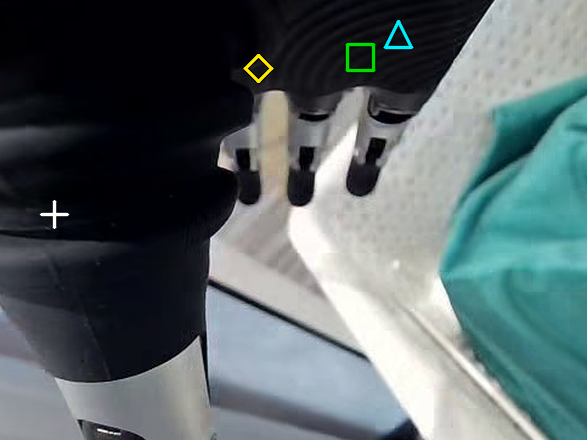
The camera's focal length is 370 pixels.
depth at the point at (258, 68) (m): 0.068
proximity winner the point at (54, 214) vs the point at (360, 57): point at (54, 214)
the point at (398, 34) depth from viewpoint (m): 0.064
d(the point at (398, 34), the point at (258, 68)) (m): 0.024
